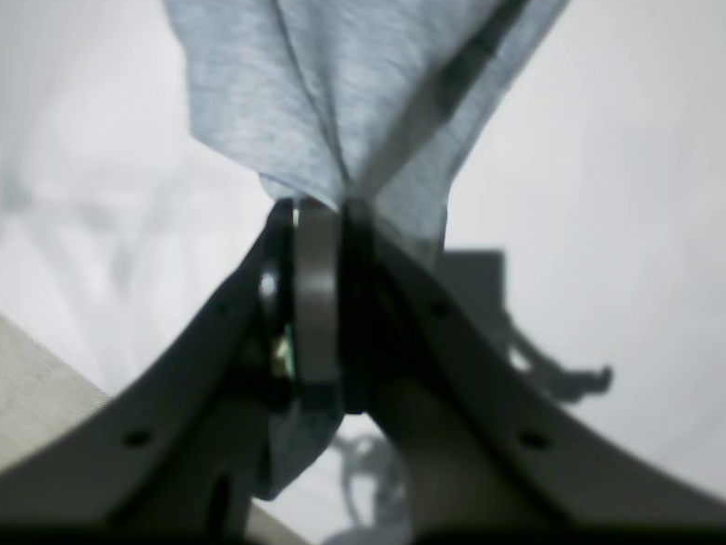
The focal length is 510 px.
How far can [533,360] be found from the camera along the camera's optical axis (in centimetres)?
27.4

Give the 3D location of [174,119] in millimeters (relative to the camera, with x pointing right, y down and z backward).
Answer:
(-95, -77, -248)

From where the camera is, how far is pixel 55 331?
27.4cm

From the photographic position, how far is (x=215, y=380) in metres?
0.069

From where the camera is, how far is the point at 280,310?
9.3 cm

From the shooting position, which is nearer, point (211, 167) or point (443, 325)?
point (443, 325)

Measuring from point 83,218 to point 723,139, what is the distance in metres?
0.320

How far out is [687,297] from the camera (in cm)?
26.5

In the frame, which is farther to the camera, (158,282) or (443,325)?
(158,282)

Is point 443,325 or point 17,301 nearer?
point 443,325

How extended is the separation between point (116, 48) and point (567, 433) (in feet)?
0.864

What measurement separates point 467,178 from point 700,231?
0.115 meters

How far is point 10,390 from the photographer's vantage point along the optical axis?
0.921 meters

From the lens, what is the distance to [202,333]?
7.8 centimetres

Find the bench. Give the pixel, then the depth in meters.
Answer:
(707, 160), 0.249 meters

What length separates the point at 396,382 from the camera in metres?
0.088

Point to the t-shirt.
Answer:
[327,67]

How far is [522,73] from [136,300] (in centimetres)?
22.9

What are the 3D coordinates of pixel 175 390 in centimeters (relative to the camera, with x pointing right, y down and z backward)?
(-2.5, 1.6, -6.6)
